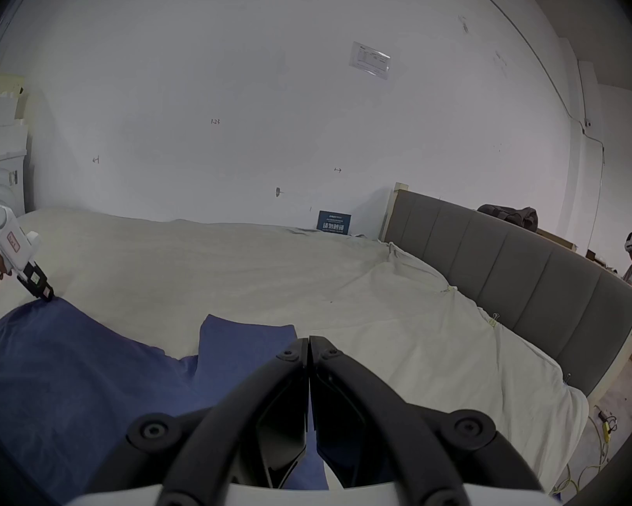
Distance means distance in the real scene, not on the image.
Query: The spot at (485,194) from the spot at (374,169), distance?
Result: I get 1.113m.
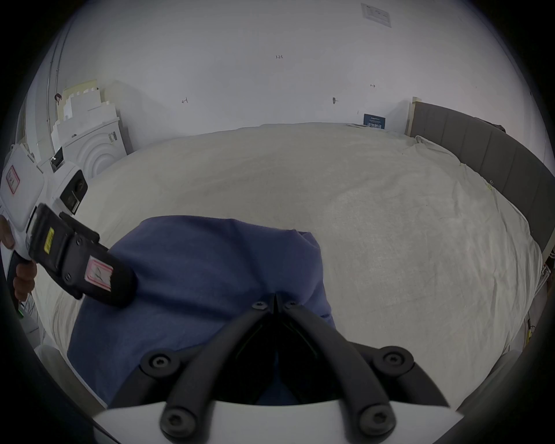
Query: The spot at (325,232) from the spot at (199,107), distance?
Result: I get 1.165m.
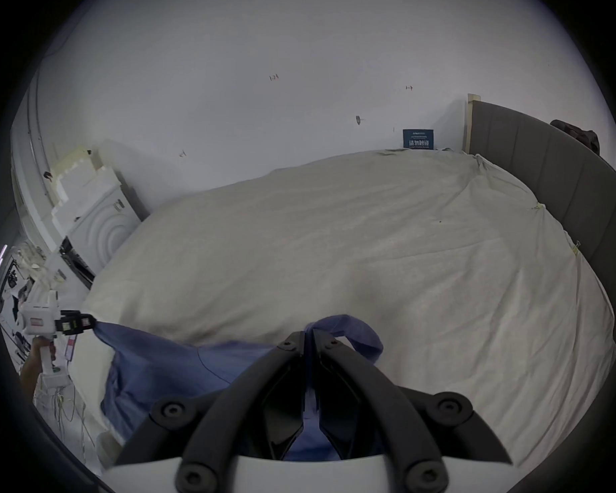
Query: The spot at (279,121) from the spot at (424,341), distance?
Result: I get 0.973m.
